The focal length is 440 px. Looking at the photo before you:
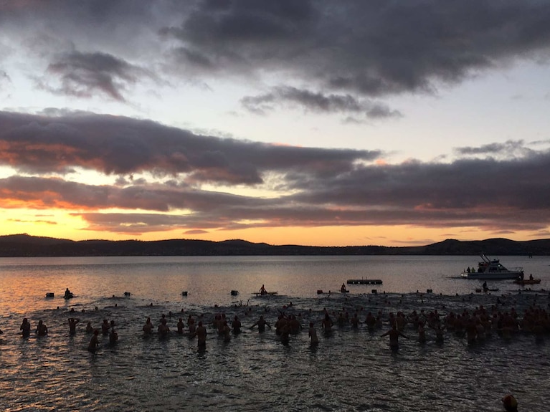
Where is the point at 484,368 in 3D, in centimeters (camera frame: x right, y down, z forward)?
(1277, 994, 2657)

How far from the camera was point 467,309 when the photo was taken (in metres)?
52.7

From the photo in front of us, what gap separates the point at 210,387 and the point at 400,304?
1634 inches

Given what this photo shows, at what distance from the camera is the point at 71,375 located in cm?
2610

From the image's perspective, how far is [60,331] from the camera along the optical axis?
4051 cm

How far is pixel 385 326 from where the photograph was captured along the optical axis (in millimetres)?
41041

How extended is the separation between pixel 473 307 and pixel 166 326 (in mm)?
40280

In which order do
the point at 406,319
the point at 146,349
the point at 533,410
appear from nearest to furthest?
the point at 533,410, the point at 146,349, the point at 406,319

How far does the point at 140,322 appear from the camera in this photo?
149 ft

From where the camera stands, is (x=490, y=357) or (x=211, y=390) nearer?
(x=211, y=390)

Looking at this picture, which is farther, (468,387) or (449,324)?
(449,324)

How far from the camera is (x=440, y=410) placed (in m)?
20.1

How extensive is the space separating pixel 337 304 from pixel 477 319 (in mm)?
26844

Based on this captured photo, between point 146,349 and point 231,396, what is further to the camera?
point 146,349

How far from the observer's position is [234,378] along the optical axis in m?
25.4

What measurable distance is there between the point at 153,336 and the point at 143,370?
34.4ft

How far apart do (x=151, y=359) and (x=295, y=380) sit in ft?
35.2

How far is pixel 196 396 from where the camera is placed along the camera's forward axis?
22351 millimetres

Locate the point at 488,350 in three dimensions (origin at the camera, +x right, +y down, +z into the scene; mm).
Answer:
(15260, 10366, 31114)

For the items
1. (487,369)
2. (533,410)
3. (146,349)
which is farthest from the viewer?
(146,349)

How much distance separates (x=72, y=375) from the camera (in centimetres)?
2610

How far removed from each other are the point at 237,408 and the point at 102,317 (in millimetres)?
33678

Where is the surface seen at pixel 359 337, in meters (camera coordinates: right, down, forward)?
(7.00, 10.93, 36.10)
